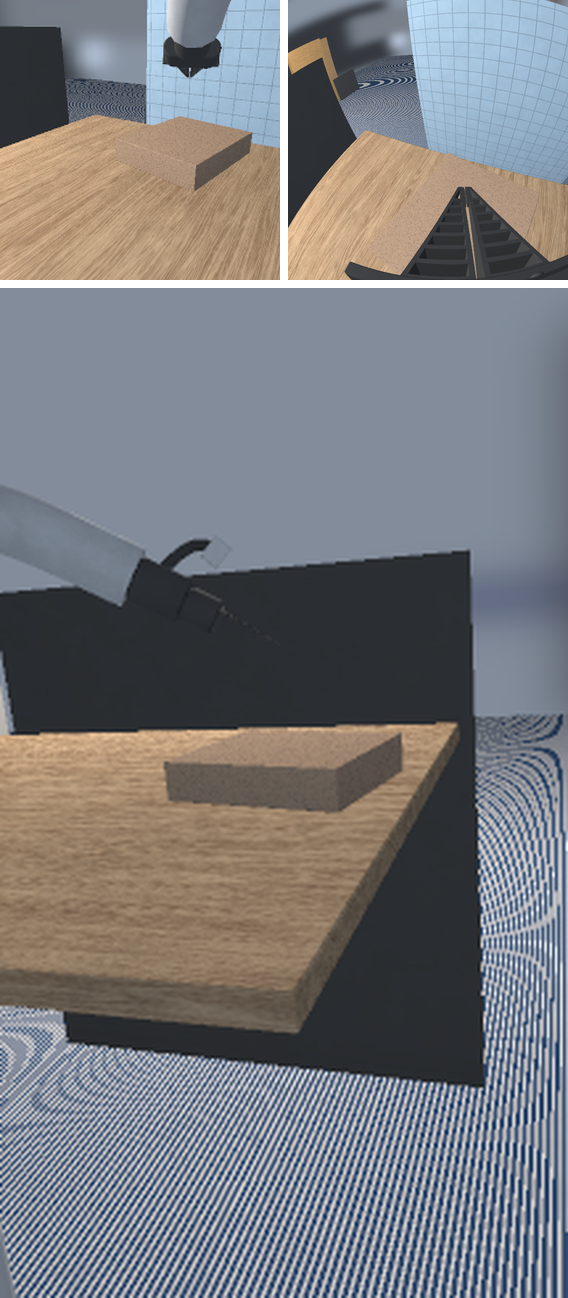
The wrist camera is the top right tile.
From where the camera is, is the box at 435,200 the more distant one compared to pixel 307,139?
No.
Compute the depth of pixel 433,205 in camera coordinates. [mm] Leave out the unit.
219
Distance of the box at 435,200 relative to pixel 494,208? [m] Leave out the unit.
0.093
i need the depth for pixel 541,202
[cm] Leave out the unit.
21.9
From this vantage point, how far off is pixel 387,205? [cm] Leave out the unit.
27.7
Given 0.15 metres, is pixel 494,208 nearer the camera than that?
No.
